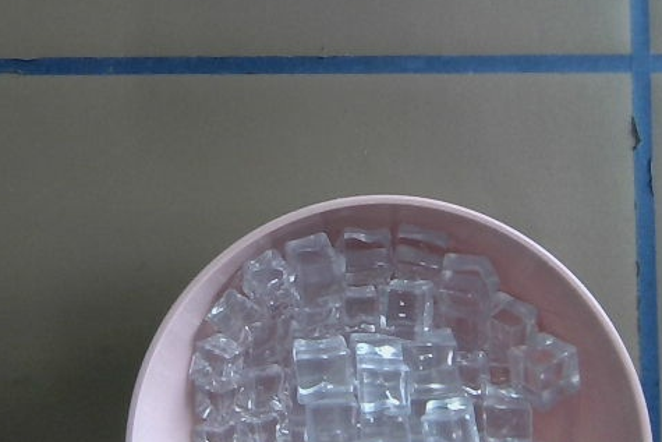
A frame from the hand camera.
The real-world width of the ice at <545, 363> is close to 3.2 centimeters.
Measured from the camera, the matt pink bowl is 27.3 centimeters away.
